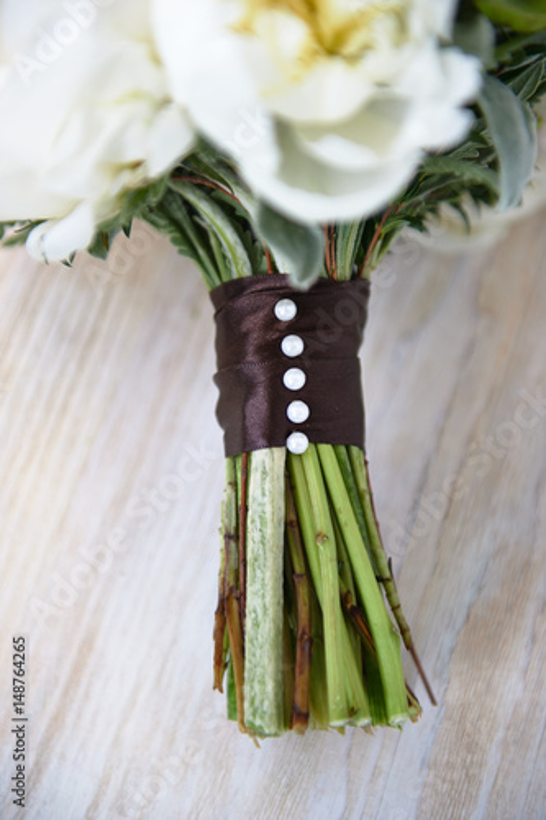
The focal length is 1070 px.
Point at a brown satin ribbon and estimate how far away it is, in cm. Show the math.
Location: (269, 363)
Edge pixels: (281, 445), (287, 277)
Apparent size = √((287 - 281)² + (445 - 277)²) = 168 px
Real size ≈ 5.2 cm
Depth = focal length · real size / apparent size = 1070 · 5.2 / 168 = 33.1 cm
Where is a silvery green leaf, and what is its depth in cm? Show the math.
Location: (509, 138)
Edge pixels: (499, 81), (518, 202)
Apparent size = √((518 - 499)² + (202 - 81)²) = 122 px
Real size ≈ 3.3 cm
Depth = focal length · real size / apparent size = 1070 · 3.3 / 122 = 28.9 cm
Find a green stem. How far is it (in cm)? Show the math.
Location: (264, 592)
Edge pixels: (261, 733), (271, 448)
Apparent size = √((271 - 261)² + (733 - 448)²) = 285 px
Real size ≈ 8.6 cm
Depth = focal length · real size / apparent size = 1070 · 8.6 / 285 = 32.3 cm
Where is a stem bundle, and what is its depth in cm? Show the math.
Location: (307, 596)
Edge pixels: (284, 448), (323, 727)
Apparent size = √((323 - 284)² + (727 - 448)²) = 282 px
Real size ≈ 8.6 cm
Depth = focal length · real size / apparent size = 1070 · 8.6 / 282 = 32.6 cm
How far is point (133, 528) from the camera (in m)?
0.387
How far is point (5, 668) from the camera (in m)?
0.377
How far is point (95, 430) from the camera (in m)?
0.392
